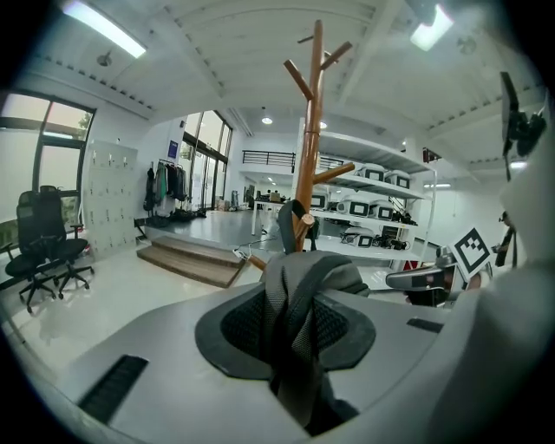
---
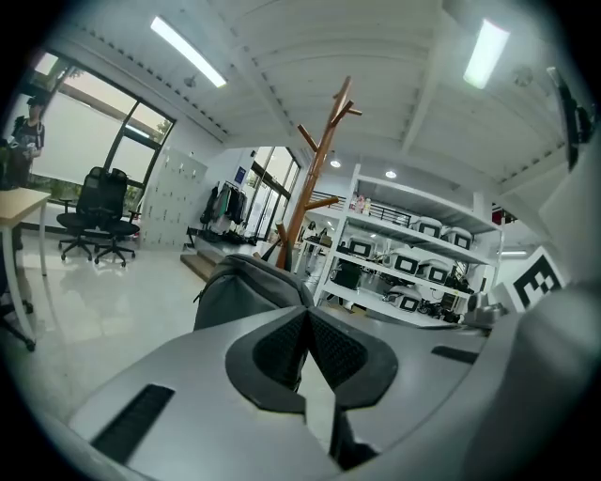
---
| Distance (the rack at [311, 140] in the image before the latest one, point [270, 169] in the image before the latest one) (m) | 7.2 |
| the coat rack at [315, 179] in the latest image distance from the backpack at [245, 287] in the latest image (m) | 0.3 |
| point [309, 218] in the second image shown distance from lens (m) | 8.0 |
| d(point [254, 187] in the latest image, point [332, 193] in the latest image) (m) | 4.4 |
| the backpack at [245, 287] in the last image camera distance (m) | 0.3 |
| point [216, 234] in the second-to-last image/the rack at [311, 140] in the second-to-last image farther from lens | point [216, 234] in the second-to-last image |
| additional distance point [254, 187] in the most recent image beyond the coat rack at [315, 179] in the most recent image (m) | 4.3 |
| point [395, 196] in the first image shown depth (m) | 1.5 |
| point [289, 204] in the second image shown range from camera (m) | 7.1 |
